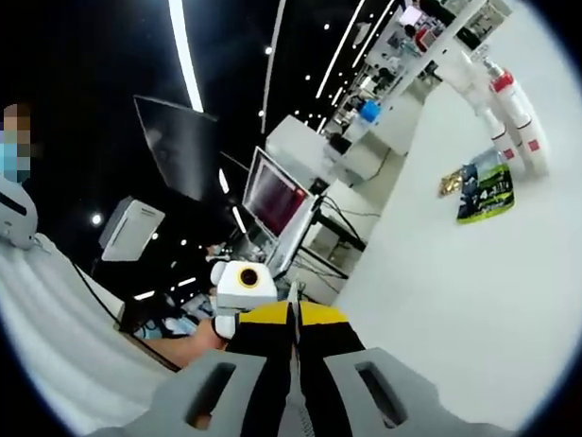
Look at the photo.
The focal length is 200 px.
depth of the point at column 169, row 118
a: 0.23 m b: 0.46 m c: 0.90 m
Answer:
b
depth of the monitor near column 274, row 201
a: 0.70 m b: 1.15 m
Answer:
a
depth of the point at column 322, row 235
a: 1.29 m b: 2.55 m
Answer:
b
